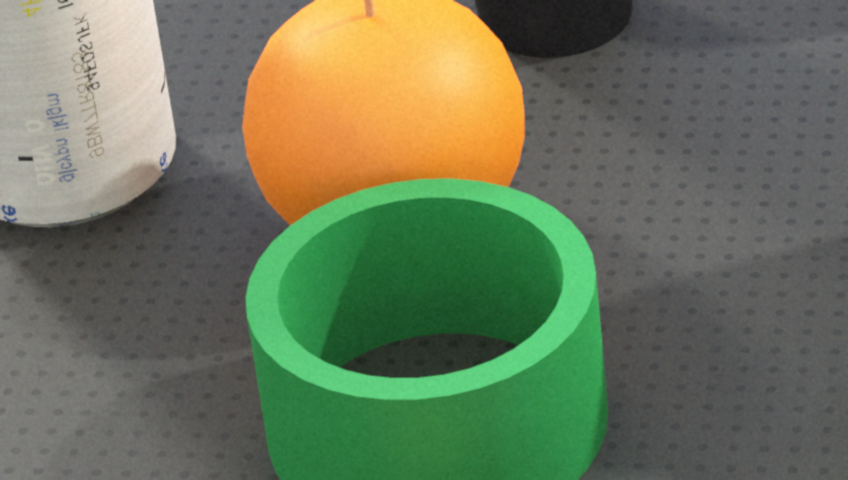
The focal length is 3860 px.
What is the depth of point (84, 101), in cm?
110.3
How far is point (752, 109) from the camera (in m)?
1.147
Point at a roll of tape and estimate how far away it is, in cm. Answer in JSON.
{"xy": [423, 286], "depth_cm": 106.8}
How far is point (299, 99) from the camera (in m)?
1.066
